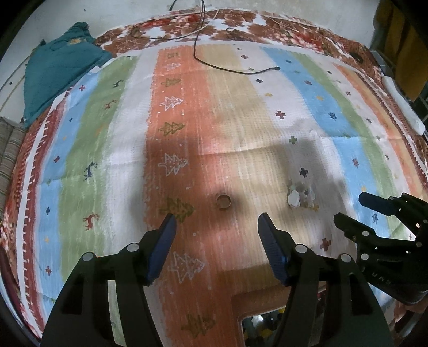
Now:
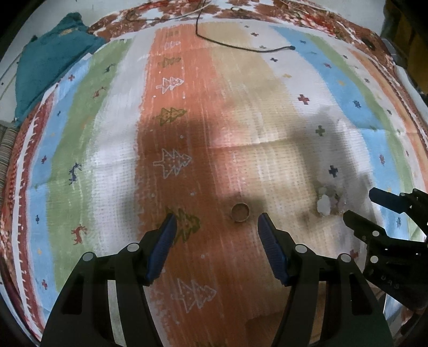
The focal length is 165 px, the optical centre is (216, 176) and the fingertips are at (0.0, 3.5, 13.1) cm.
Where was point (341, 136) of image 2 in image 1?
[312, 143]
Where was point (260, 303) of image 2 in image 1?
[243, 278]
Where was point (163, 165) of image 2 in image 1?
[165, 166]
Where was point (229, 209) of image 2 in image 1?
[215, 199]
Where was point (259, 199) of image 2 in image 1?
[239, 192]
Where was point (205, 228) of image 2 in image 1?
[197, 213]
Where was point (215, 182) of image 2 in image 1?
[206, 179]
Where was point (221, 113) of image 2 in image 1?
[211, 127]
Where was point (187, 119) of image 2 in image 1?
[185, 131]
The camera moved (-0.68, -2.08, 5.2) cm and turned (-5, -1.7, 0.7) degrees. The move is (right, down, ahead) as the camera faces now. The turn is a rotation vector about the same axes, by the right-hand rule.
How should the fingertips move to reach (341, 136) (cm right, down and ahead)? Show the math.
In image 1: (312, 143)
Lens distortion: too large to triangulate
Depth ~ 18.1 cm
Right of the camera ~ 17.9 cm
Down from the camera ~ -5.7 cm
Offset = (right, down, depth) - fingertips = (17.9, -5.7, 18.1) - (0.0, 3.5, 13.1) = (17.9, -9.2, 5.0) cm
Between the fingers? no
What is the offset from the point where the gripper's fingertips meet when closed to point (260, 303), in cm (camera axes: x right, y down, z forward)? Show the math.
In image 1: (243, 278)
Lens distortion: too large to triangulate
Depth ~ 12.3 cm
Right of the camera ~ 4.4 cm
Down from the camera ~ 12.7 cm
Offset = (right, down, depth) - fingertips = (4.4, 12.7, 12.3) - (0.0, 3.5, 13.1) = (4.4, 9.2, -0.8) cm
Between the fingers? no
